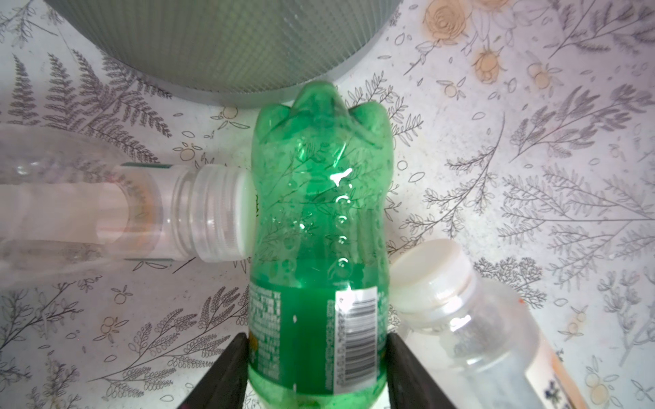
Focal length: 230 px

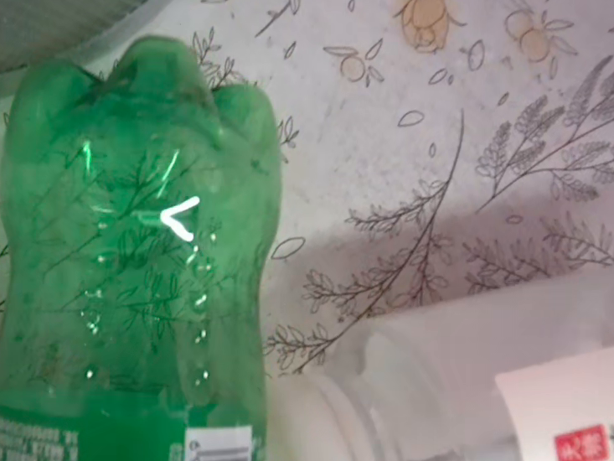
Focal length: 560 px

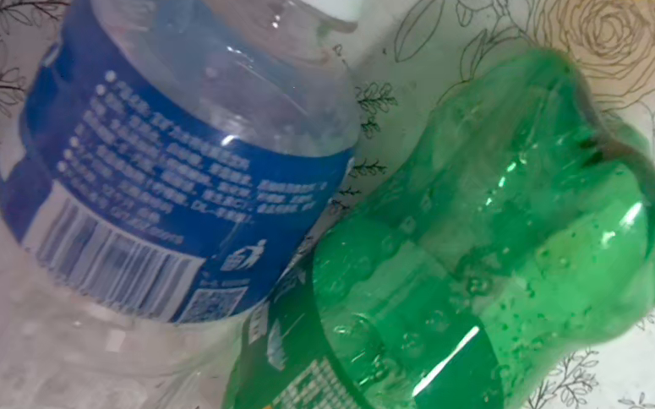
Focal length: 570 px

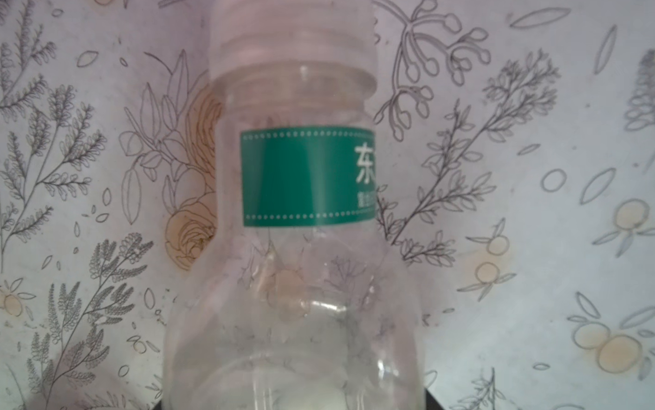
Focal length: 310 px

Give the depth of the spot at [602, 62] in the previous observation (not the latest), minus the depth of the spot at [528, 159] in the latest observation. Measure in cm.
3.5 cm.
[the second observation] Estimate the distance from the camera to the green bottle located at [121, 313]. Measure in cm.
9.7 cm.
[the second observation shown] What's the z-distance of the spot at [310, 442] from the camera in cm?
11.9 cm.
